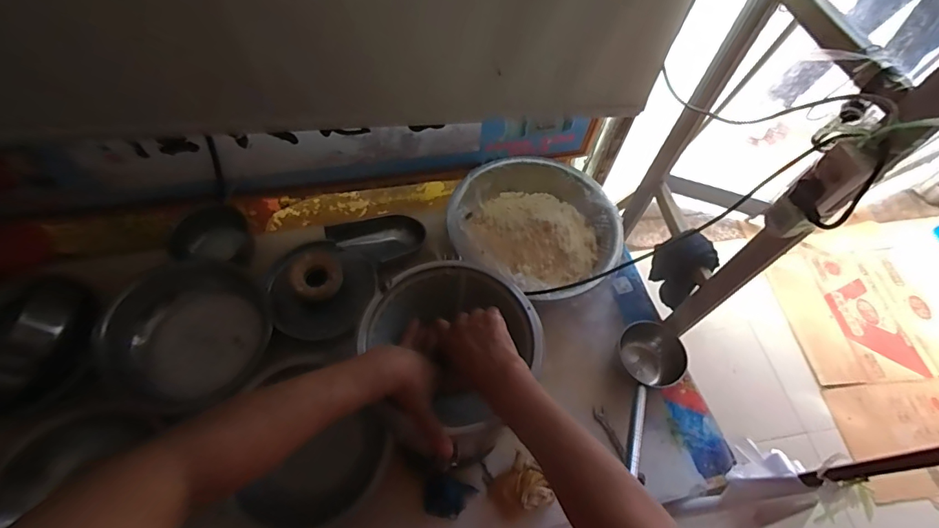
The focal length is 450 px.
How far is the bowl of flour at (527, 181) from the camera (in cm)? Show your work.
Endpoints: (445, 225), (623, 225)
True span ≈ 42.7 cm
Span in the image = 623 - 445 = 178 px
Distance = focal length * true span / span in the image = 450 * 42.7 / 178 = 107.9 cm
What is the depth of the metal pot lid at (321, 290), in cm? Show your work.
Endpoints: (264, 281), (377, 281)
True span ≈ 23.9 cm
Span in the image = 377 - 264 = 113 px
Distance = focal length * true span / span in the image = 450 * 23.9 / 113 = 95.2 cm
